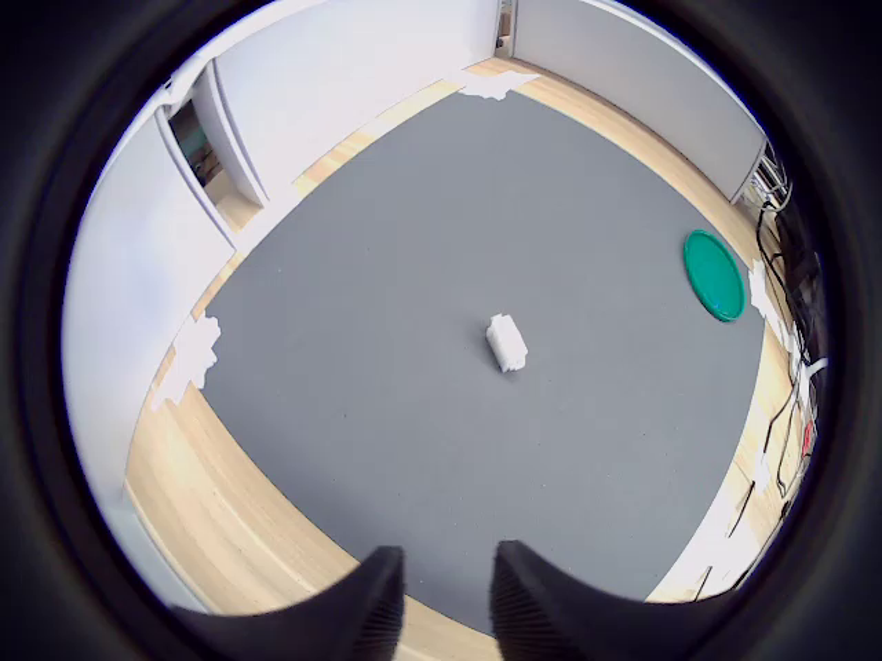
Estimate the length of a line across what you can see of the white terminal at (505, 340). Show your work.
Physical size ≈ 3.1 cm
Edges: (494, 315), (518, 368)
Size in pixels = √((518 − 494)² + (368 − 315)²) = 58 px
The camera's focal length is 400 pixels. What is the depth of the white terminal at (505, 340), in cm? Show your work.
Depth = focal length × physical size ÷ size in pixels = 400 × 3.1 ÷ 58 = 21.4 cm
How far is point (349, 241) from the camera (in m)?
0.246
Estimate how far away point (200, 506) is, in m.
0.187
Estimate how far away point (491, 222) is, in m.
0.250
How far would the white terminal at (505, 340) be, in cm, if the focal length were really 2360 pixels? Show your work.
Depth = focal length × physical size ÷ size in pixels = 2360 × 3.1 ÷ 58 = 126.1 cm
